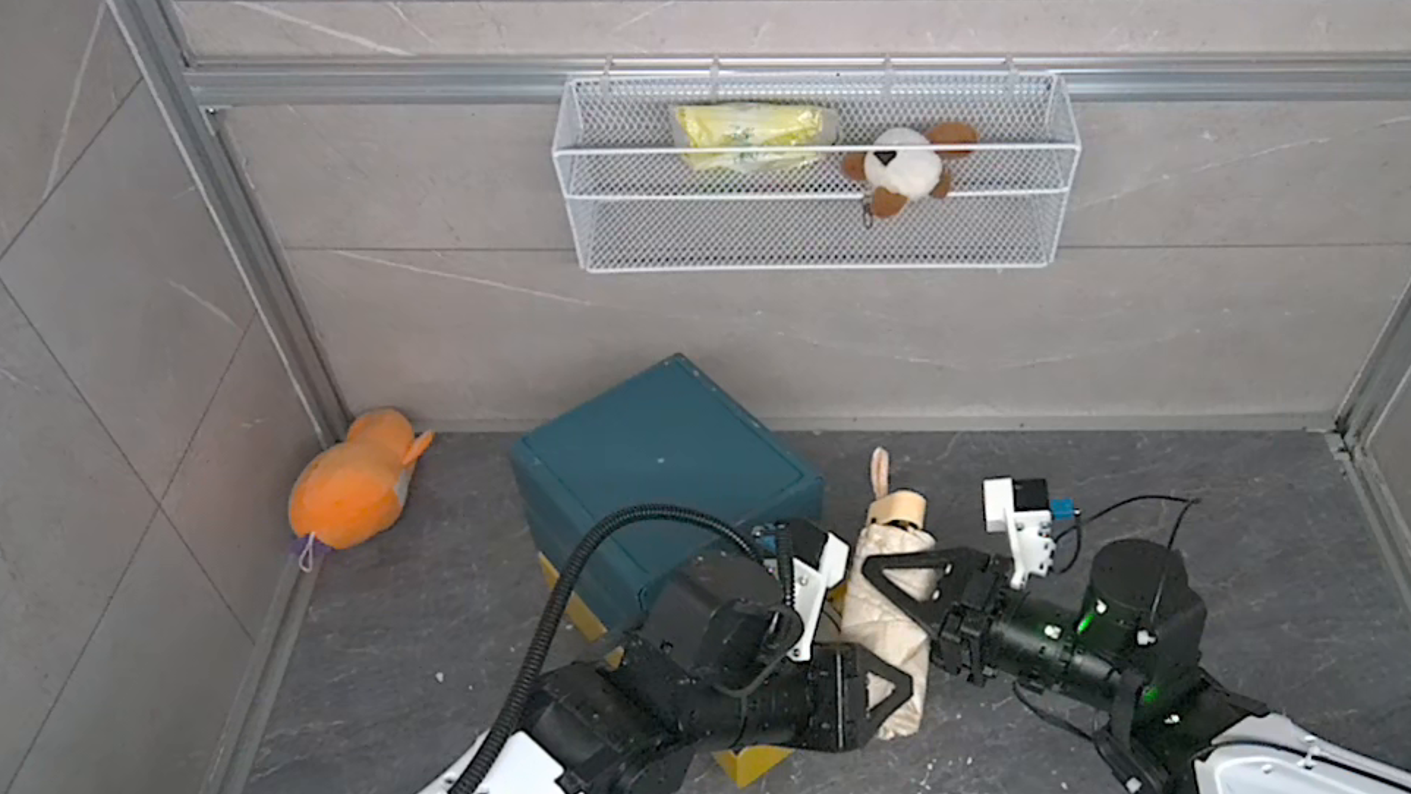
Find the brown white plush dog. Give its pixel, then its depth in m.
(897, 167), 0.870 m
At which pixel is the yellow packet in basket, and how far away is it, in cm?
(746, 141), 85.3 cm
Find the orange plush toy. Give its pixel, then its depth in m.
(346, 497), 1.076 m
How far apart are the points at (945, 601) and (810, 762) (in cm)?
31.1
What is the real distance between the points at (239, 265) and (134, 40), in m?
0.23
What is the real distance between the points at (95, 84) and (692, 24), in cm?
47.9
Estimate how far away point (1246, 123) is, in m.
0.99
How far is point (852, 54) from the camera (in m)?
0.92
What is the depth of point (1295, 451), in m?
1.22
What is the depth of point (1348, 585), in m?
1.10
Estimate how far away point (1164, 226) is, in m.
1.06
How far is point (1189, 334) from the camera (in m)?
1.19
